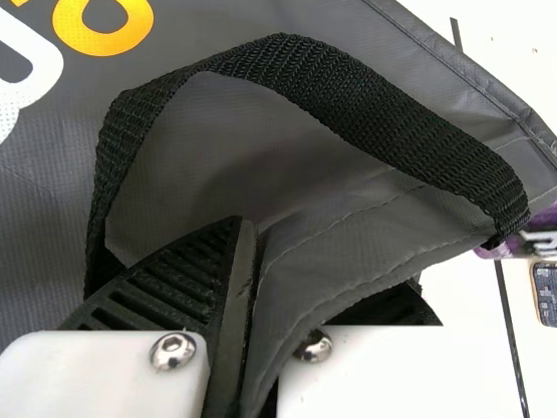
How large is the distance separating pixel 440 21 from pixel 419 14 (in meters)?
0.041

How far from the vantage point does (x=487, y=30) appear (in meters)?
0.578

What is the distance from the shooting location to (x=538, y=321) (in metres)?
0.552

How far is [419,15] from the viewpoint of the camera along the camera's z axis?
0.503m

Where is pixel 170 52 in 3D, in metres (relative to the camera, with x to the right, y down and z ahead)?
(-0.055, -0.080, 0.198)

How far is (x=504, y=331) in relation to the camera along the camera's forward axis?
510 mm

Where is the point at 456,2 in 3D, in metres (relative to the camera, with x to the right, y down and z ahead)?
(0.237, -0.276, 0.500)

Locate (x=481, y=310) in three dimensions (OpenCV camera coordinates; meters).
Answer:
(0.257, 0.129, 0.491)

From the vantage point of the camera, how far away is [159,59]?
0.638 ft

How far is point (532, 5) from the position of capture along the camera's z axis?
528mm

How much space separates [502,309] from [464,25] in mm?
404

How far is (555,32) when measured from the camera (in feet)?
2.058

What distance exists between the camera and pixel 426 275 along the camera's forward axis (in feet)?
1.470

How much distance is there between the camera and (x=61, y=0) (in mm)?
181
